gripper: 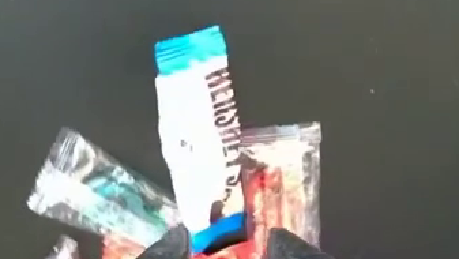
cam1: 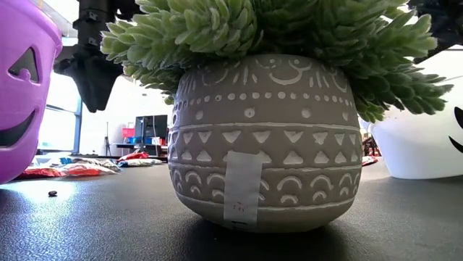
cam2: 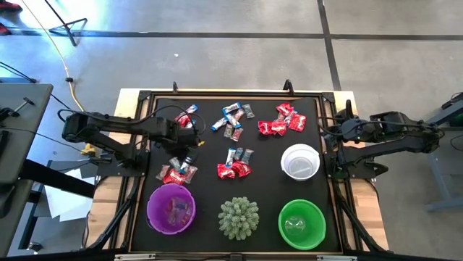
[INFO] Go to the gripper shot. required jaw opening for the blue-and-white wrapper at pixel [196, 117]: 34 mm
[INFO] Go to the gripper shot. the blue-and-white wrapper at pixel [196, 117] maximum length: 81 mm
